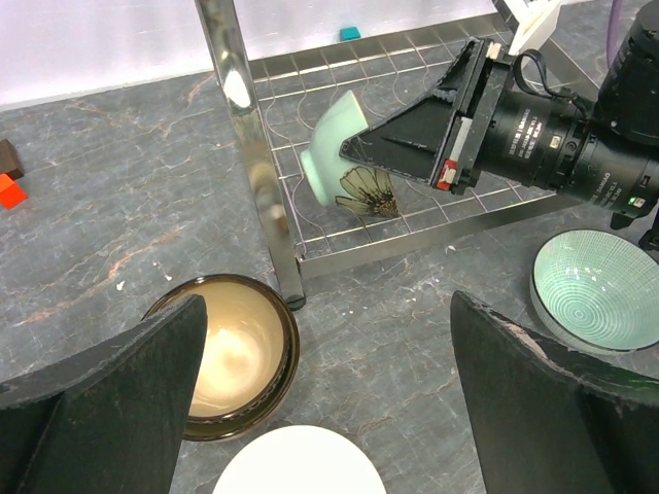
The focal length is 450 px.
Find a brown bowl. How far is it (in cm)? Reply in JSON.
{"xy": [250, 345], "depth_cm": 37.2}
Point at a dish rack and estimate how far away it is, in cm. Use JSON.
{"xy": [384, 67], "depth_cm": 61.3}
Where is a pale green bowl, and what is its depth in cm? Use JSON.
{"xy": [602, 290], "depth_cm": 40.0}
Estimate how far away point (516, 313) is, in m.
0.41
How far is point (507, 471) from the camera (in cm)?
10.1
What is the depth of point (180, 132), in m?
0.56
